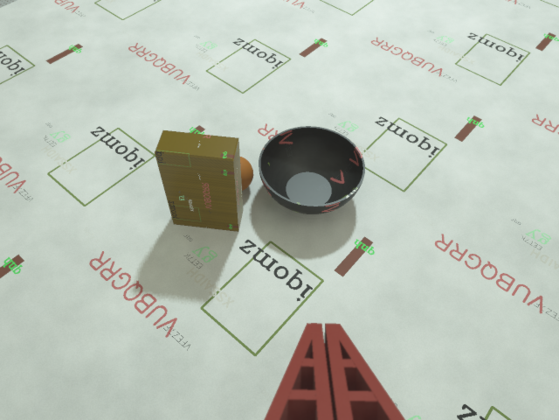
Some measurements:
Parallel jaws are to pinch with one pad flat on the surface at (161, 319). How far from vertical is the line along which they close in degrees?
About 0°
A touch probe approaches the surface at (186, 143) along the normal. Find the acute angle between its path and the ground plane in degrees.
About 90°
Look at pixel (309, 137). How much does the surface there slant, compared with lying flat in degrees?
About 71°
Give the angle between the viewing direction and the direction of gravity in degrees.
About 36°
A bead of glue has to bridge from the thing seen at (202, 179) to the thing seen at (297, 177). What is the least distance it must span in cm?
About 1.6cm
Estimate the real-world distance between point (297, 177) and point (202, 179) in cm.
About 10.3cm
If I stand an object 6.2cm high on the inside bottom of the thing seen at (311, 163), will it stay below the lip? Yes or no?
No
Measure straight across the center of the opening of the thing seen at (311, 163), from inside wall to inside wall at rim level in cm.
About 7.9cm
